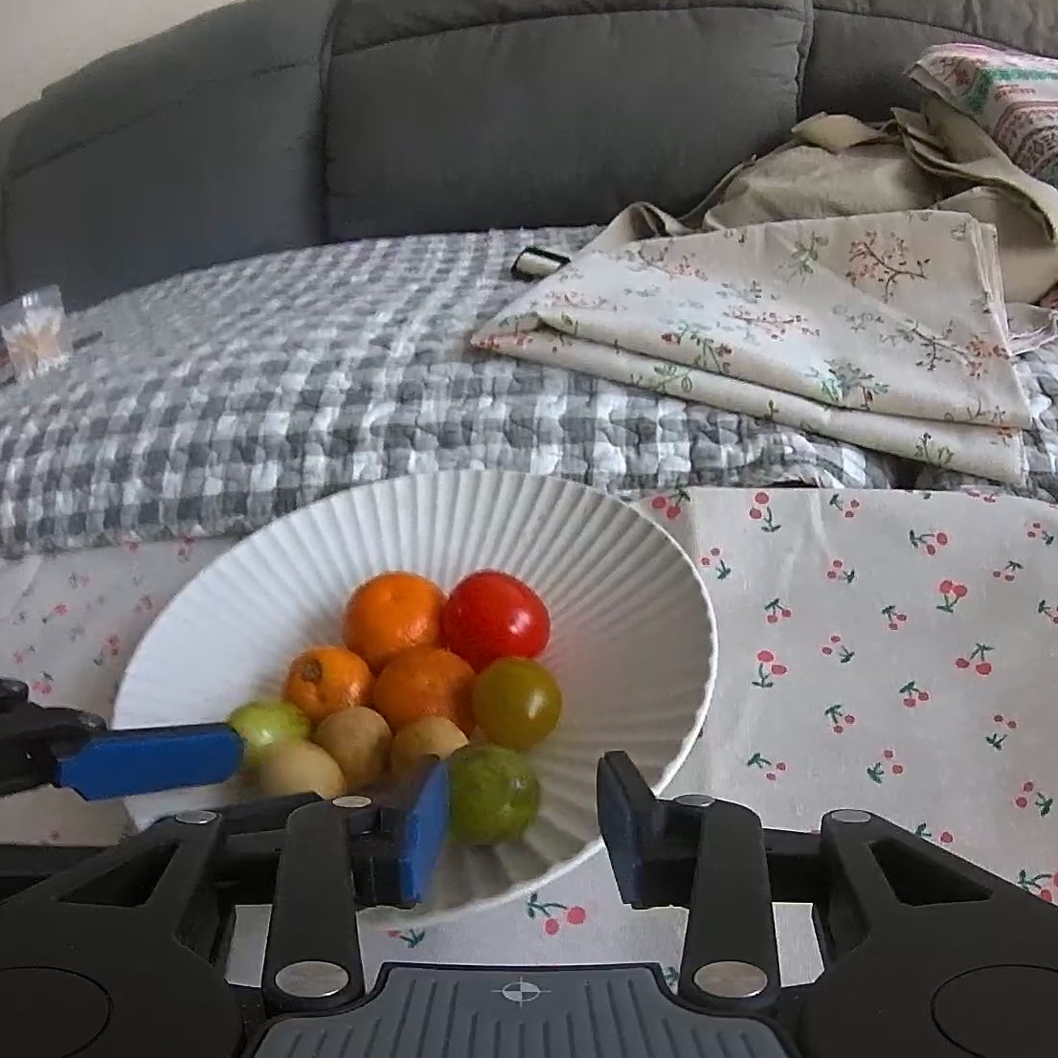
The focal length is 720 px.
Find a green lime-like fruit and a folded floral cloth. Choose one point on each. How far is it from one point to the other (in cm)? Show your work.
Green lime-like fruit: at (493, 794), depth ~ 18.8 cm
Folded floral cloth: at (790, 320), depth ~ 39.7 cm
Difference across the image ~ 28.3 cm
Depth difference = 39.7 - 18.8 = 20.9 cm
Distance = sqrt(difference across the image**2 + depth difference**2) = sqrt(28.3**2 + 20.9**2) = 35.2 cm
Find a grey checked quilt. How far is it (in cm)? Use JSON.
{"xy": [292, 425], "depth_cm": 38.2}
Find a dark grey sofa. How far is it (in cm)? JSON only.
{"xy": [522, 80], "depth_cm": 65.2}
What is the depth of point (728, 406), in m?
0.346
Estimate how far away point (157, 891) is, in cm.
6.7
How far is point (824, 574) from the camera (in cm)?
28.7
